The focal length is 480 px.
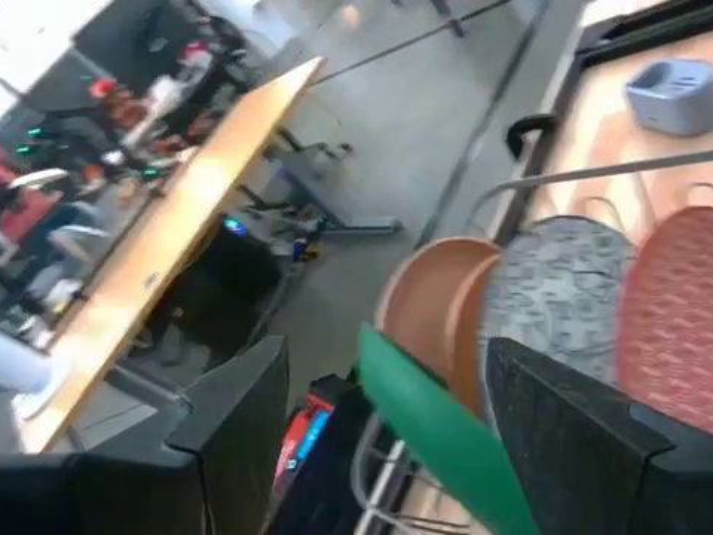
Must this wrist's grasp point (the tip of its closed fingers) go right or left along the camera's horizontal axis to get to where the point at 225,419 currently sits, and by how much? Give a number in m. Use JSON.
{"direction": "left", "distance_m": 0.026}

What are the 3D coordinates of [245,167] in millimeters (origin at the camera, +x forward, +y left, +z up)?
(1779, 411, 371)

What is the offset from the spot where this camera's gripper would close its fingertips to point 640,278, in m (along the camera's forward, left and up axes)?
(0.154, -0.147, 0.014)

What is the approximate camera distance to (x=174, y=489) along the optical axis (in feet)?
0.165

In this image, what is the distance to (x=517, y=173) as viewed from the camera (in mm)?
678

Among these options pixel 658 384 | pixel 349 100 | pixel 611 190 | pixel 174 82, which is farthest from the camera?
pixel 349 100

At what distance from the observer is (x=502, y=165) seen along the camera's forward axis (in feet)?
6.790

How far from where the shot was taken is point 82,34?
7.728 feet

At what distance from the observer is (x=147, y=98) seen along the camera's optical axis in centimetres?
263.1

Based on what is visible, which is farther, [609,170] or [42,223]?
[42,223]

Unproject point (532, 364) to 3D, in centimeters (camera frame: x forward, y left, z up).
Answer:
(9.0, -3.3, -1.8)

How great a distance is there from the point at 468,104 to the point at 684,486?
105.94 inches

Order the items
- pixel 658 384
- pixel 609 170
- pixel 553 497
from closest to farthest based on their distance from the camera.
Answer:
1. pixel 553 497
2. pixel 658 384
3. pixel 609 170

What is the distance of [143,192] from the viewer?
236.5 centimetres

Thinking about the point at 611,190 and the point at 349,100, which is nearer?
the point at 611,190

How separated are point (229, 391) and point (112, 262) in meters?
2.300

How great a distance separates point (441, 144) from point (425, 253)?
2.191m

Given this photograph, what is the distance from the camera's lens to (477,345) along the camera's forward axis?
31.0cm

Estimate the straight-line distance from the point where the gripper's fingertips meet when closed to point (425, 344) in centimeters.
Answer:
28.8

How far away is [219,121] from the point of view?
2698mm

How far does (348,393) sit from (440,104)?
1.976m

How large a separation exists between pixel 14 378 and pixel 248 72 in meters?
1.983

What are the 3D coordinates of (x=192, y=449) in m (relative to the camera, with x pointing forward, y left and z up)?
(0.058, 0.020, -0.022)

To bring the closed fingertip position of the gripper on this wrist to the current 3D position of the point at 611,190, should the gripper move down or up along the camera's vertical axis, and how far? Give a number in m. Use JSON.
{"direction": "up", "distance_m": 0.109}

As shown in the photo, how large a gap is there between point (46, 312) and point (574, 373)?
101.66 inches

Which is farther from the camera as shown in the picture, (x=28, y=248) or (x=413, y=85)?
(x=413, y=85)

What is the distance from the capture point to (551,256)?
0.356 meters
